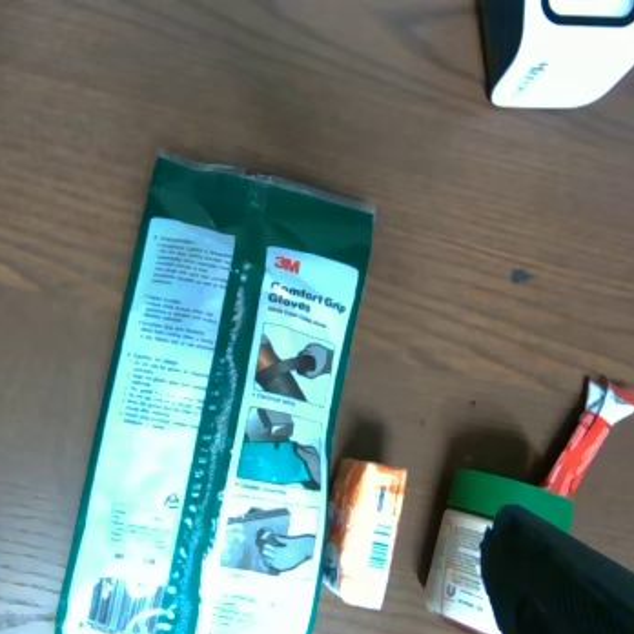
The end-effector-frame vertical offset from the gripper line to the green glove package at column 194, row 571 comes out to 17.9 centimeters down.
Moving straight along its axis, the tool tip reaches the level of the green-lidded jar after 20.0 centimeters.
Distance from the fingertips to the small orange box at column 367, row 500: 24.5 centimeters.
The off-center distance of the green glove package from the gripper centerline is 2.0 centimeters left.
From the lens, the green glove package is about 31.0 centimeters away.
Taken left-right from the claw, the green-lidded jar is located 15.0 centimeters right.
